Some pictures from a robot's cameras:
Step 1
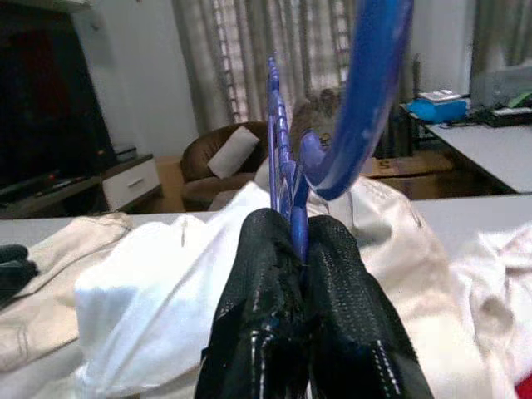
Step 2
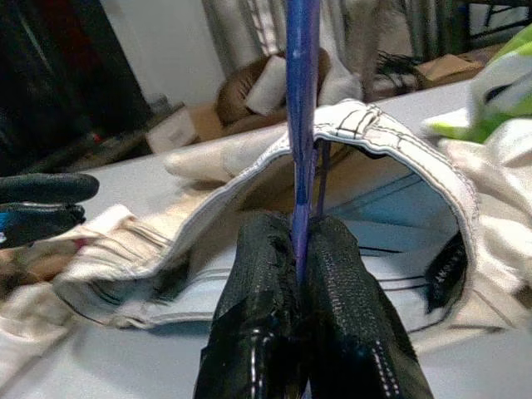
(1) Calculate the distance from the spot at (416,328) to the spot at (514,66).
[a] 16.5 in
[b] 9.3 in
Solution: [b] 9.3 in
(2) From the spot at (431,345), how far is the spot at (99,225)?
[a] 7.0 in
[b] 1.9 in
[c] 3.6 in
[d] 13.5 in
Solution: [d] 13.5 in
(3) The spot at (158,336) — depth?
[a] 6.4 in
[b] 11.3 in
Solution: [b] 11.3 in
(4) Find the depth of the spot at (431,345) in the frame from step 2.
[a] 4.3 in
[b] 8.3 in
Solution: [b] 8.3 in
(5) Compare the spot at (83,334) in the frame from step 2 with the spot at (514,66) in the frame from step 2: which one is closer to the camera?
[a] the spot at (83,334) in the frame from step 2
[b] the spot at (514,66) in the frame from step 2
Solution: [b] the spot at (514,66) in the frame from step 2
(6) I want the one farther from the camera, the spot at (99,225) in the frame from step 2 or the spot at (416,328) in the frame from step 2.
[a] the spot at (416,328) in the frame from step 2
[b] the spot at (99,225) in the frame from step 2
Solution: [b] the spot at (99,225) in the frame from step 2
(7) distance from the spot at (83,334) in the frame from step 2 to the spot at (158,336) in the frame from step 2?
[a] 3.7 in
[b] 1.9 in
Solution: [a] 3.7 in
